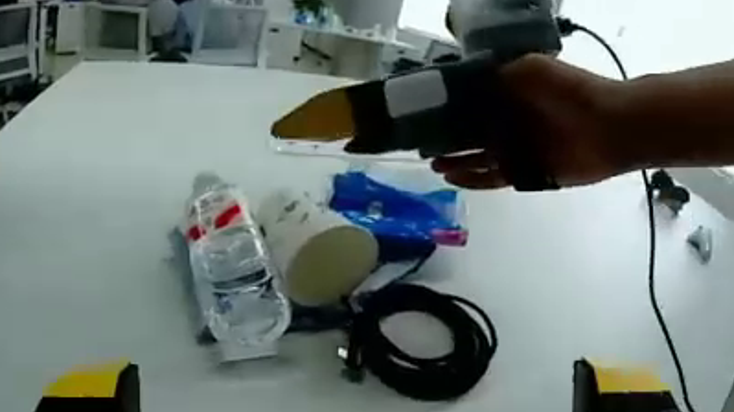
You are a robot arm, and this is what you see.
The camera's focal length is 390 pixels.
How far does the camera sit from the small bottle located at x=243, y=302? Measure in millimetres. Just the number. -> 239
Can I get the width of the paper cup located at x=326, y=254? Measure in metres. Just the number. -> 0.058
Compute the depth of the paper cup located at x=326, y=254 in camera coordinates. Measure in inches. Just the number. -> 10.1
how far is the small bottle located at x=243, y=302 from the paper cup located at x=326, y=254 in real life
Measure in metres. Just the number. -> 0.063
